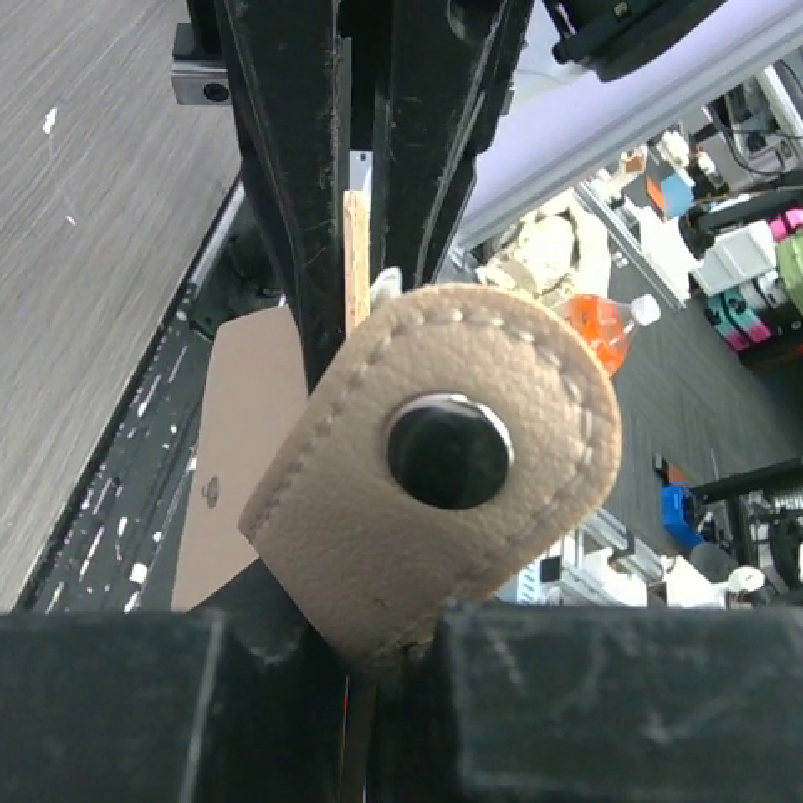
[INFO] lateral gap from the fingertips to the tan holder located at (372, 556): 0.3 cm to the right
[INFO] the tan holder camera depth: 7.3 cm
